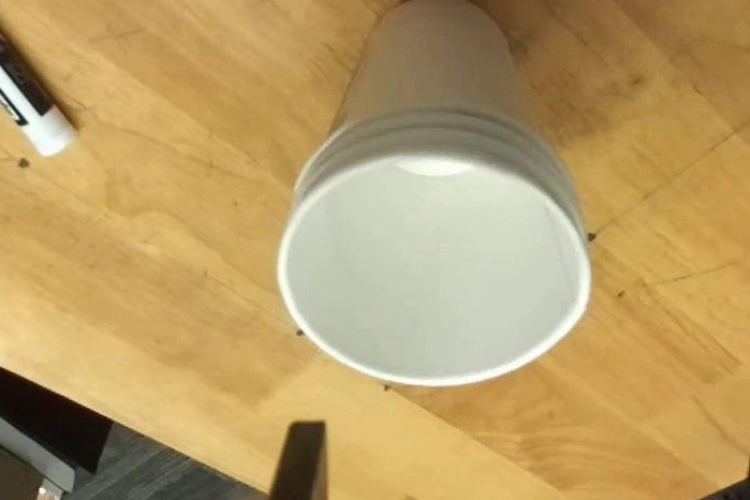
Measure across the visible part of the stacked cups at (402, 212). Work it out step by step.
Physical span ≈ 8.4 cm
Edge pixels: (277, 270), (549, 145)
Span in the image = √((549 - 277)² + (270 - 145)²) = 299 px
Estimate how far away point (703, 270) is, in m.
0.39
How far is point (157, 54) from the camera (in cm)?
32.4
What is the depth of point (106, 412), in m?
0.50
